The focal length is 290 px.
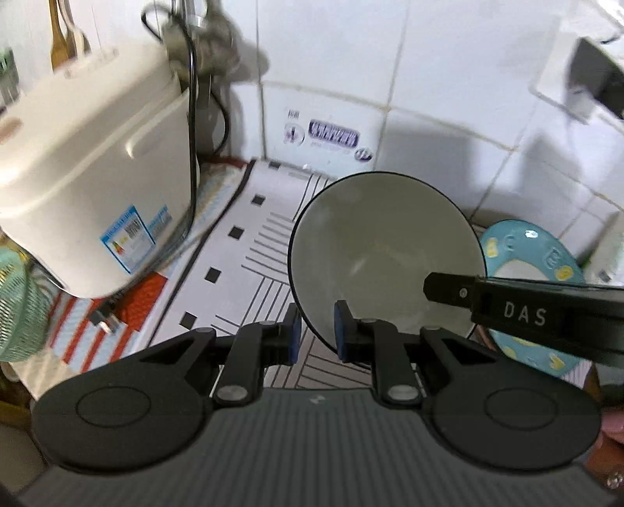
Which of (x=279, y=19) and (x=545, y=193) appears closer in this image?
(x=279, y=19)

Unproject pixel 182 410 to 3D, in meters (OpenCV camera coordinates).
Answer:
(-0.030, 0.036, 0.053)

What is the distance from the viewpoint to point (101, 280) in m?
0.223

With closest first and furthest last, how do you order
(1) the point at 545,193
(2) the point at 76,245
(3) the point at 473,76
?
(2) the point at 76,245, (3) the point at 473,76, (1) the point at 545,193

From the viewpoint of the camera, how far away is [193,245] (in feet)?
1.012

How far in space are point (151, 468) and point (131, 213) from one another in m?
0.240

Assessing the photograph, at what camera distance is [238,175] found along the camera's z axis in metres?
0.375

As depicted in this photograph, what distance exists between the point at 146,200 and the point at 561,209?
1.586 ft

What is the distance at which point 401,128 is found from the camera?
0.296m

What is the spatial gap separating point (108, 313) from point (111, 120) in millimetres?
188

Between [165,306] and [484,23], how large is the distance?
1.363ft

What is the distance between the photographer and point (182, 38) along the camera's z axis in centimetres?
18.9

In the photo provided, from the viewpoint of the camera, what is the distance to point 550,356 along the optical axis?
0.224 meters

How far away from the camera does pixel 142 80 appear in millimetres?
176

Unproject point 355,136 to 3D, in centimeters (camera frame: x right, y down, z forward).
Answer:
(4.5, -13.2, 32.3)

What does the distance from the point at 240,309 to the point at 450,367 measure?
235 millimetres

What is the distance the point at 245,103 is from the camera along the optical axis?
32.4cm

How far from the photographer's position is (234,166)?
1.266ft

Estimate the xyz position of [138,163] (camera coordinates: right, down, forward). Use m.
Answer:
(-0.150, -0.071, 0.206)

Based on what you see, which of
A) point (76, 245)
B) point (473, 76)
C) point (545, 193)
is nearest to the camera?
point (76, 245)

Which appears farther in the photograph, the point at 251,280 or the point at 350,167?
the point at 350,167

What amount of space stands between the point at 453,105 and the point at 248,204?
0.851 ft

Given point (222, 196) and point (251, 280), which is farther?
point (222, 196)
